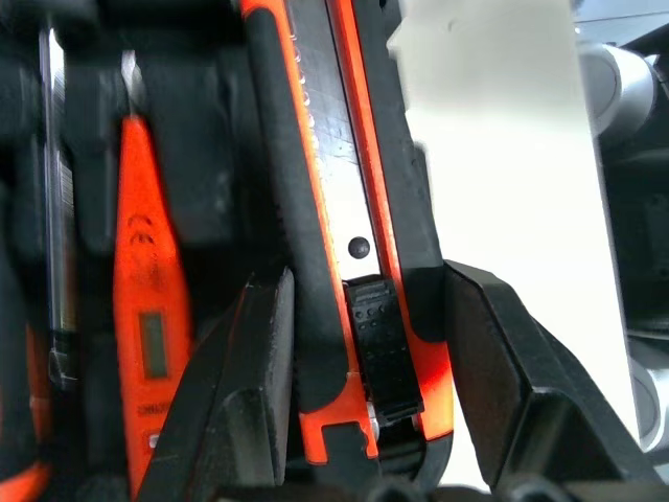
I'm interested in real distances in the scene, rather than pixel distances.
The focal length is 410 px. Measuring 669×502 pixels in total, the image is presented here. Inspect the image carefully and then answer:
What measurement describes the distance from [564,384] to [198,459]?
0.055 m

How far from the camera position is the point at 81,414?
0.107 m

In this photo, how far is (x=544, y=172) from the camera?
163 mm

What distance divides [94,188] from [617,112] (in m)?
0.329

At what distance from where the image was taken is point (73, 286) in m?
0.108

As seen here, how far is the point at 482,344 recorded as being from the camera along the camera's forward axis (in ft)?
0.245

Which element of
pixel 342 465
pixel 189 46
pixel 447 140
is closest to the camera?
pixel 342 465

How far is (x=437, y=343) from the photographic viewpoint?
97 mm

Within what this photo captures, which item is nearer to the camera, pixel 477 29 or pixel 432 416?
pixel 432 416

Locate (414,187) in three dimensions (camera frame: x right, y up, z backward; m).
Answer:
(0.020, 0.016, -0.100)

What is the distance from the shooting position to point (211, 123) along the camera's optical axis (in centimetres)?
11.4

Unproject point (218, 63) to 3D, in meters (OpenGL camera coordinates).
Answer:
(-0.033, 0.056, -0.119)

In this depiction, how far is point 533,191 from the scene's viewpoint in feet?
0.528

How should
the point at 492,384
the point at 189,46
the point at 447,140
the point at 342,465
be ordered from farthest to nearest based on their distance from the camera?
the point at 447,140
the point at 189,46
the point at 342,465
the point at 492,384

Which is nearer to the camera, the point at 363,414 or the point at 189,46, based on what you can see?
the point at 363,414

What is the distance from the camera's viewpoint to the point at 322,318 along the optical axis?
3.68 inches

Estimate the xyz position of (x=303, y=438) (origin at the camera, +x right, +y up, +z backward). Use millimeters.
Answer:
(-6, -42, -94)

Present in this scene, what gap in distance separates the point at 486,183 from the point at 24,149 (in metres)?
0.149

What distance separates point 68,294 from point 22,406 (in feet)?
0.093

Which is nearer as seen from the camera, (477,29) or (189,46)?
(189,46)

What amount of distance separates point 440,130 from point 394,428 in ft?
0.361

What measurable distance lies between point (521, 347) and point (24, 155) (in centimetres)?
12.5

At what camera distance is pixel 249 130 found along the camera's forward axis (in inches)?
4.49
